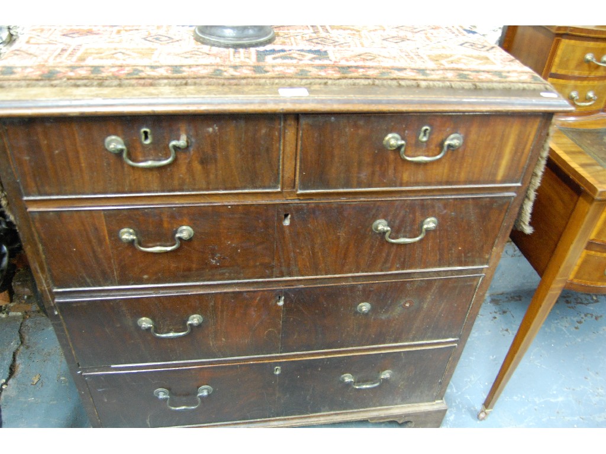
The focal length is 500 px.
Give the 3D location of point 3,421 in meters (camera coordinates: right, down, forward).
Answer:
(-0.85, 0.55, 1.42)

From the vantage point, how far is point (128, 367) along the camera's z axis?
1183 mm

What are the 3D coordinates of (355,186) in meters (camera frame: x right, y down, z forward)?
(0.10, -0.08, 0.96)

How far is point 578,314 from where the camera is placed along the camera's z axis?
190 centimetres

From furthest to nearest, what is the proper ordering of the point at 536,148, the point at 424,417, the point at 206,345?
the point at 424,417 > the point at 206,345 > the point at 536,148

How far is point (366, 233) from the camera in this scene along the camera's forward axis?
40.9 inches

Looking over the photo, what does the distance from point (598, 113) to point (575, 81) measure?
13cm

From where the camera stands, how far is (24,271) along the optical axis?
172 centimetres

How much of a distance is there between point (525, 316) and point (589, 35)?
2.39ft

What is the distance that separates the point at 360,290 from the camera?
1143 millimetres

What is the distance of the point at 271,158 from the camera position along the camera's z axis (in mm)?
898

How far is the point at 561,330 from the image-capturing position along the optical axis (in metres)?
1.83

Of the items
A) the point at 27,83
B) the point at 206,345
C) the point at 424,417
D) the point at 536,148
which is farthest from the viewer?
the point at 424,417

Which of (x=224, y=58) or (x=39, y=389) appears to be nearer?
(x=224, y=58)

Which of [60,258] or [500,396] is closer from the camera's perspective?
[60,258]

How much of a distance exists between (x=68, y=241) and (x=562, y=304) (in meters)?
1.78

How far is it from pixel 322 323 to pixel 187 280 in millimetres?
343

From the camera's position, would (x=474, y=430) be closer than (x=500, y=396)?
Yes

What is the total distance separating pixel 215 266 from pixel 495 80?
66cm

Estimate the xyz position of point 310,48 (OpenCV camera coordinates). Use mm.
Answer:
(15, -367, 1021)

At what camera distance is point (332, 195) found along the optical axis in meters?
0.97

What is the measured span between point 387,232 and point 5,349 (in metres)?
1.37

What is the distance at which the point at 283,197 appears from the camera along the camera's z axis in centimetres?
95
